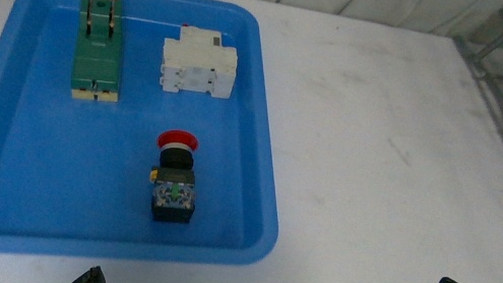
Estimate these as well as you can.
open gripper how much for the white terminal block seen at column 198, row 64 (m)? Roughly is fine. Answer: Around 0.08 m, I'd say.
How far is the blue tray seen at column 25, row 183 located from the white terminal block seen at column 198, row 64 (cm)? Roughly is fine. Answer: Just about 20 cm.
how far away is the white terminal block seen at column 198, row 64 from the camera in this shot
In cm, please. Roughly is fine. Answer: Roughly 41 cm from the viewpoint.
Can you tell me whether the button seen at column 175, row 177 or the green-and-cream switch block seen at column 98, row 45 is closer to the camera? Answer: The closer one is the button.
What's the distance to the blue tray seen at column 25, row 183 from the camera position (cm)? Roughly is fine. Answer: Roughly 35 cm.
